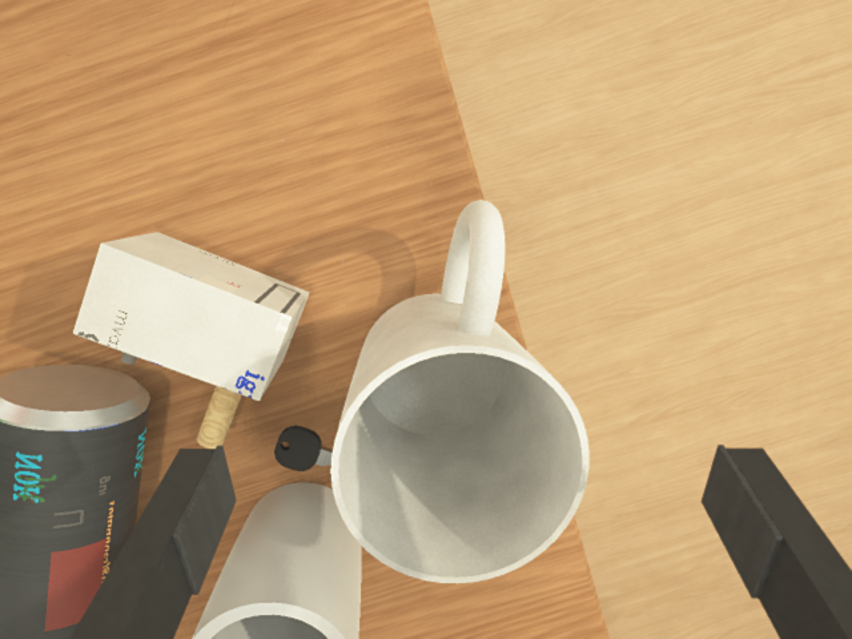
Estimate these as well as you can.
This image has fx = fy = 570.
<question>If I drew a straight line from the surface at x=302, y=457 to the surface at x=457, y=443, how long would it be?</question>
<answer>6.7 centimetres</answer>
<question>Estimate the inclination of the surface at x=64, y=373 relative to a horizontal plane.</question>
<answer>90°</answer>
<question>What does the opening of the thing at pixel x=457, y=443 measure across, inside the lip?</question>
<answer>6.7 centimetres</answer>
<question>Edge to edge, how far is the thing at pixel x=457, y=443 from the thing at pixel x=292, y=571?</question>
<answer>3.5 centimetres</answer>
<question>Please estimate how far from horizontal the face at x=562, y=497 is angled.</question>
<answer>89°</answer>
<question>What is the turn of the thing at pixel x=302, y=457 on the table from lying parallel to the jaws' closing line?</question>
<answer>23°</answer>
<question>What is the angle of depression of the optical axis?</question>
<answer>76°</answer>
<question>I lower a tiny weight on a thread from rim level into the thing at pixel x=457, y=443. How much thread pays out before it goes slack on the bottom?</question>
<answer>8.9 centimetres</answer>
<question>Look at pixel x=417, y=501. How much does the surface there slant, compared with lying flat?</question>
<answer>88°</answer>
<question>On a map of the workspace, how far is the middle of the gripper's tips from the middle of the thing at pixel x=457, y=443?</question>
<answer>1.1 centimetres</answer>
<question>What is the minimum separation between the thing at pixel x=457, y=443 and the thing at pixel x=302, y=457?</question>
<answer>2.0 centimetres</answer>
